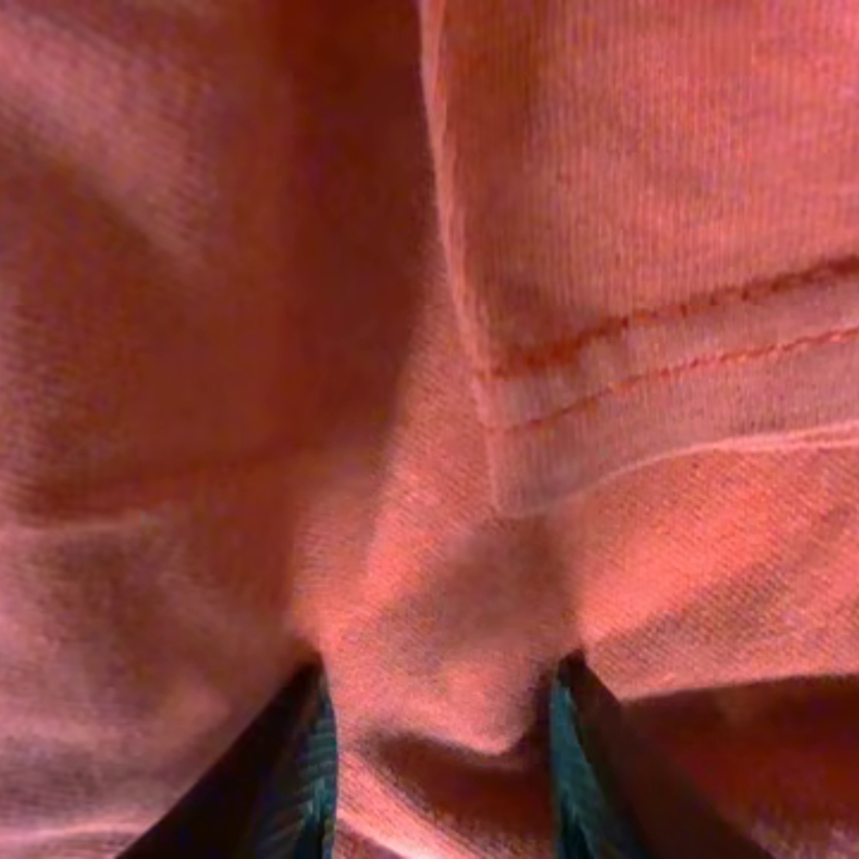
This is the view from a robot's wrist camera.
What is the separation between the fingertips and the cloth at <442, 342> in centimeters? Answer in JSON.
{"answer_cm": 4.5}
